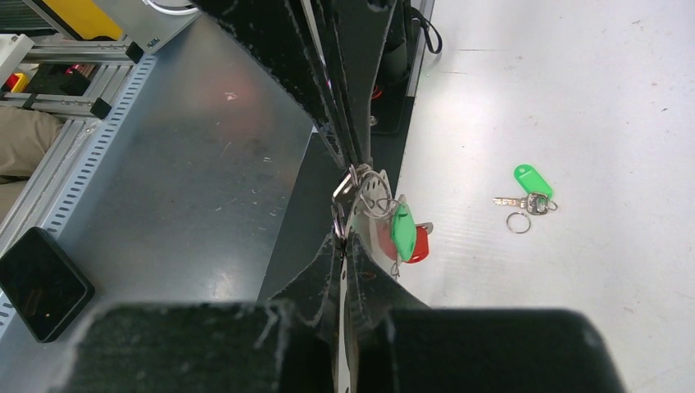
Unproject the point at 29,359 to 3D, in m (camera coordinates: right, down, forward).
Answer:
(-0.392, 0.197, 0.432)

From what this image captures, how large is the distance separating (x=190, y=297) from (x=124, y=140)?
303 mm

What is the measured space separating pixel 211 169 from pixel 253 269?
0.17 metres

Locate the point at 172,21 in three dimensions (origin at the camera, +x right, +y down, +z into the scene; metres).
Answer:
(-0.310, -0.314, 0.619)

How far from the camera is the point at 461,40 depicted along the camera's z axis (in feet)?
1.60

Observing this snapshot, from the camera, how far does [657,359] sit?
0.973ft

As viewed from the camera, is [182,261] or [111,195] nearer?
[182,261]

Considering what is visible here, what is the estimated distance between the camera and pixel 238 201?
45.9 centimetres

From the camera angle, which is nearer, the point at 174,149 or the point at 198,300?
the point at 198,300

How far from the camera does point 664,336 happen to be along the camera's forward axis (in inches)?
11.88

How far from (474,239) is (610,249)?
0.12 m

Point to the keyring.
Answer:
(373, 192)

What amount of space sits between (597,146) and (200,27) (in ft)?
2.11

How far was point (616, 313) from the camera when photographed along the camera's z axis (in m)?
0.32

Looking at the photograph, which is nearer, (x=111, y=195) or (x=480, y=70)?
(x=480, y=70)

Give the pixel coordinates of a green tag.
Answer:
[402, 229]

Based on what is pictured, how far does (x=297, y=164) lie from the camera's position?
1.517ft

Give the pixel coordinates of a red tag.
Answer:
[420,244]

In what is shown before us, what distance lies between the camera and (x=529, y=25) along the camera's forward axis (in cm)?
47.2

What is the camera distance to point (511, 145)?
1.332 ft
